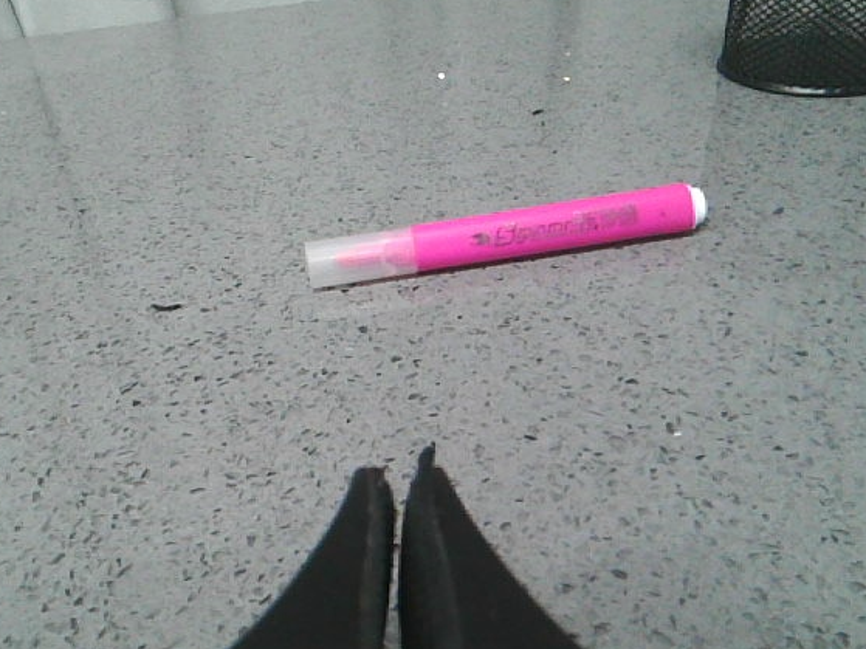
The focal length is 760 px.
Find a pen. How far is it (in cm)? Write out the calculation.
Position in the image: (674, 208)
Endpoints: (307, 266), (705, 204)
Apparent span = √((705 - 307)² + (266 - 204)²) = 403 px
True span ≈ 13.1 cm
Depth = focal length · true span / apparent span = 760 · 13.1 / 403 = 24.7 cm
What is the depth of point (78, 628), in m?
0.156
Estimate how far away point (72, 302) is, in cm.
25.6
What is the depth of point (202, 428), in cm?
20.0
